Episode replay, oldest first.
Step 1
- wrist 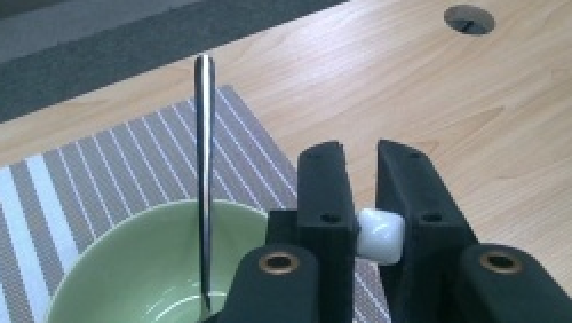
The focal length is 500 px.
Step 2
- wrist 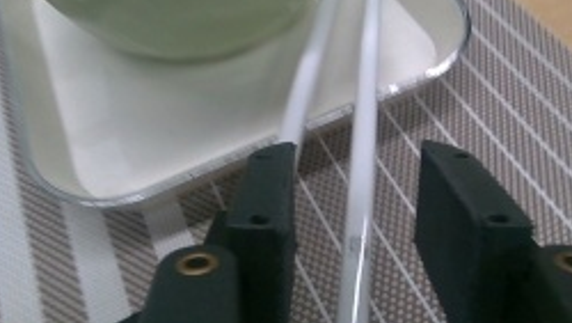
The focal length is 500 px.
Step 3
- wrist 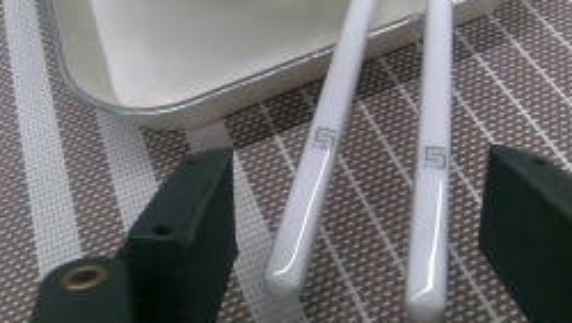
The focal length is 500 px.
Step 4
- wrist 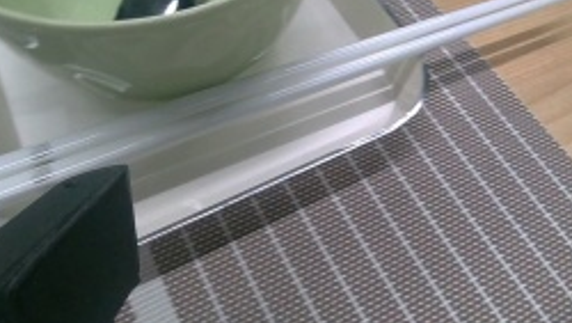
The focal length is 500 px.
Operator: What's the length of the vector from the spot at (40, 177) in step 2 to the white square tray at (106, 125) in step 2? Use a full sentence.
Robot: The estimated distance from the white square tray at (106, 125) in step 2 to the spot at (40, 177) in step 2 is 3.6 cm.
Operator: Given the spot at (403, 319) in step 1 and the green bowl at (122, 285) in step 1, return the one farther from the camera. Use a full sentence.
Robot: Comparing the spot at (403, 319) in step 1 with the green bowl at (122, 285) in step 1, the object at greater depth is the green bowl at (122, 285) in step 1.
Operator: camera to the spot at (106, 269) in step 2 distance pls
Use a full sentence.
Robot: The depth of the spot at (106, 269) in step 2 is 14.7 cm.
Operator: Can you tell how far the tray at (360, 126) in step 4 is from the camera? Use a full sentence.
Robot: Along the camera's viewing axis, the tray at (360, 126) in step 4 is 18.6 cm out.
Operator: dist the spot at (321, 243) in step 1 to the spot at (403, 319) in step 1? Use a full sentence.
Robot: The spot at (403, 319) in step 1 lies at a distance from the spot at (321, 243) in step 1 of about 2.0 cm.
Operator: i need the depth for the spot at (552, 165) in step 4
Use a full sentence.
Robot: Judging by eye, the spot at (552, 165) in step 4 is 18.3 cm from the camera.
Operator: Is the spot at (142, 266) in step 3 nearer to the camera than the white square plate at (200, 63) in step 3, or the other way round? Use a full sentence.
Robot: Of the white square plate at (200, 63) in step 3 and the spot at (142, 266) in step 3, the lower depth value goes to the spot at (142, 266) in step 3.
